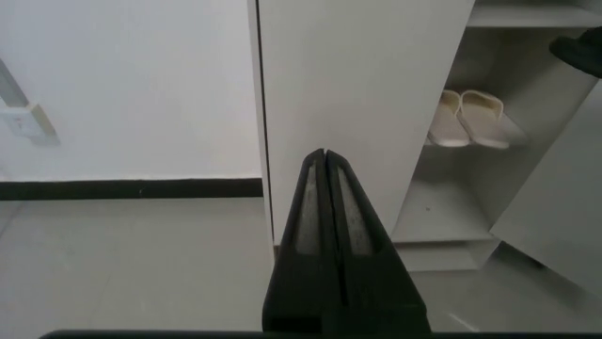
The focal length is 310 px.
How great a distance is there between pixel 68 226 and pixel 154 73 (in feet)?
1.832

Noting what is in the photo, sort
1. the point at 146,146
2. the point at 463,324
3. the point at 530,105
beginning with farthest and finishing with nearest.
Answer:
the point at 146,146 → the point at 463,324 → the point at 530,105

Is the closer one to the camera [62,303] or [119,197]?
[62,303]

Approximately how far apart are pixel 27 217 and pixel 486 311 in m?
1.343

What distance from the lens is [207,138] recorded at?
0.872m

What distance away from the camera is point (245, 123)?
2.763 feet

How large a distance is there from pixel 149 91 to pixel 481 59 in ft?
2.722

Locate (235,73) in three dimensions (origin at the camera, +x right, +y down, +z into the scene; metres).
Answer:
(-0.153, -0.242, 0.749)

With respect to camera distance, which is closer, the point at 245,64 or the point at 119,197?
the point at 245,64

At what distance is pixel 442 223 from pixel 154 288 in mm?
753

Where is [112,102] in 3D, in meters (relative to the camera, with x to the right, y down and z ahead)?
(-0.478, -0.183, 0.790)

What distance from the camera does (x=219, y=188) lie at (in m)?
0.979

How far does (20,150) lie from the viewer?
0.877m

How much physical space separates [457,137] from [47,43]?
0.911 meters

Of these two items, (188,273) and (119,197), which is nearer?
(188,273)

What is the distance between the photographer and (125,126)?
837 mm

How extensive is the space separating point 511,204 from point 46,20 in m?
1.091

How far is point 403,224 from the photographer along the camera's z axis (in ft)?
2.510

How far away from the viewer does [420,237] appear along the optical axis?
0.743 metres

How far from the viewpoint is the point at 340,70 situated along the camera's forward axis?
0.437 m

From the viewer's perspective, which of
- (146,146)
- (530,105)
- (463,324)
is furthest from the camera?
(146,146)

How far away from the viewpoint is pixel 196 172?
950 mm

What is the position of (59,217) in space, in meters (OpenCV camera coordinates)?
(-0.738, 0.134, 0.950)
